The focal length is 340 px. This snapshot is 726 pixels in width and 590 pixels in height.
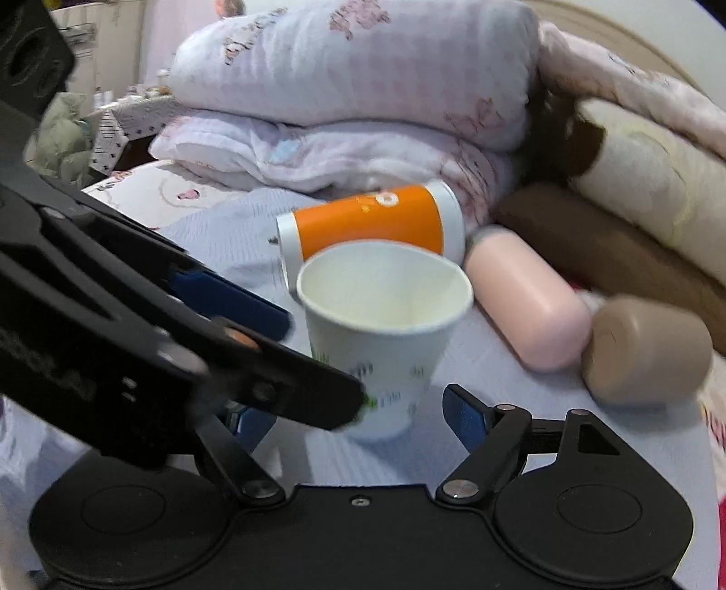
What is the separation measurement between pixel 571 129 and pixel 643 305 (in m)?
0.287

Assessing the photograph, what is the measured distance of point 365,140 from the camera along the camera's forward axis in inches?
14.20

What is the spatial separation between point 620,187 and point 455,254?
0.867ft

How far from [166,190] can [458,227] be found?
0.494 metres

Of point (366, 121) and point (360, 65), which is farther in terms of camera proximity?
point (366, 121)

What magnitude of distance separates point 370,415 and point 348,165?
0.319 meters

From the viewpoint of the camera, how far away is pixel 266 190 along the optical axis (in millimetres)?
445

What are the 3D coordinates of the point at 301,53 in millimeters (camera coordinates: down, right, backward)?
(-331, -77, -327)

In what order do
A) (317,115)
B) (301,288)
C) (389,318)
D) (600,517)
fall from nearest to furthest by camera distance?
(600,517) → (301,288) → (389,318) → (317,115)

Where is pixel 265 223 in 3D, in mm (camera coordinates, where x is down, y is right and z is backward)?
(-105, -112, -366)

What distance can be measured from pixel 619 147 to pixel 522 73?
0.141 meters

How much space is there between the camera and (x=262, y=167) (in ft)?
1.440

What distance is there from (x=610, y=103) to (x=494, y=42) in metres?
0.189

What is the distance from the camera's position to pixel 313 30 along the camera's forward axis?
1.010 feet

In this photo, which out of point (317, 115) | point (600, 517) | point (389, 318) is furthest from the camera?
point (317, 115)

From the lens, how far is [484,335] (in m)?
0.241

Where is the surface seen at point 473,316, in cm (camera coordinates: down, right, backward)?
(0.1, 8.8, -26.0)

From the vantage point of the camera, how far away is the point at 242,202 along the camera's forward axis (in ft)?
1.361

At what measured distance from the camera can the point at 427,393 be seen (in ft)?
0.628

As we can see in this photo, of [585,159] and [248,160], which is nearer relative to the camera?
[585,159]

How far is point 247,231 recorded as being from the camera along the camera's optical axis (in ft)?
1.130

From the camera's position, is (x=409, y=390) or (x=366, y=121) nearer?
(x=409, y=390)

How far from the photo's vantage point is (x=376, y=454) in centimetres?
15.6
